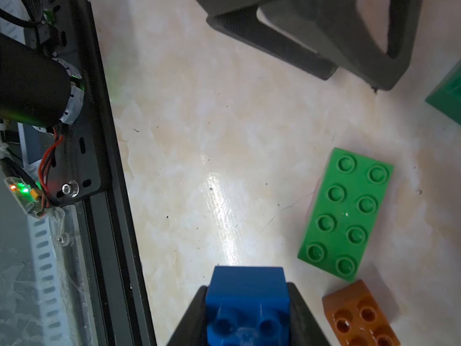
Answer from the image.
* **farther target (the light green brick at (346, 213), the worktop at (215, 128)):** worktop
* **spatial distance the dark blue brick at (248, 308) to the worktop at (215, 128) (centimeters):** 13.9
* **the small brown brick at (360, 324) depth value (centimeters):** 13.0
